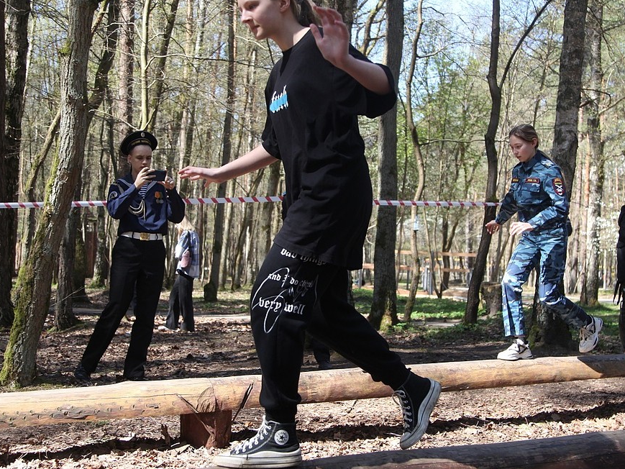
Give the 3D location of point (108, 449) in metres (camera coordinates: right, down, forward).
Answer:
(-1.31, 1.39, 4.81)

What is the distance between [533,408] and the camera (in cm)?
630

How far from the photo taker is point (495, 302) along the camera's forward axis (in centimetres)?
1577

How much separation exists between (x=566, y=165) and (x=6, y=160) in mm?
8679

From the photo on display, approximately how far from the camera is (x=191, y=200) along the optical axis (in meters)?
9.80

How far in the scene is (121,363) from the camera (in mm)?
8246

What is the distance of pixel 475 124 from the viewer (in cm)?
3512

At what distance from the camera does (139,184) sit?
6.30m

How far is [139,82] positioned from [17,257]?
2951 cm

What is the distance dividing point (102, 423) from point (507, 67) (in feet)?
40.7

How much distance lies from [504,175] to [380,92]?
38.2 meters

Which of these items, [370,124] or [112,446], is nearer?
[112,446]

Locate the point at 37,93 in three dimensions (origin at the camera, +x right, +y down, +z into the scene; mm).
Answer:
(-10152, -5225, 27621)

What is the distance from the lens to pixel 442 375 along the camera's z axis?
503cm

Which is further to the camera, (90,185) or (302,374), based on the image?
(90,185)

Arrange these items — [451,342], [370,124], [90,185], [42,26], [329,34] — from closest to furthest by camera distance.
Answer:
[329,34], [451,342], [42,26], [370,124], [90,185]

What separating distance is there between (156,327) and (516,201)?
8682 mm

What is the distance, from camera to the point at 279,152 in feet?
11.1

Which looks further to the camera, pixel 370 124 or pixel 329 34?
pixel 370 124

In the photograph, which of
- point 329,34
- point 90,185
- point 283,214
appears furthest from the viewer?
point 90,185

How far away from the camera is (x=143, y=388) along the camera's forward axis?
448cm

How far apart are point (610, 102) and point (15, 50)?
26.1m

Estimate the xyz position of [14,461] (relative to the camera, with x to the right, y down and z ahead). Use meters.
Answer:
(-1.82, 1.39, 4.61)
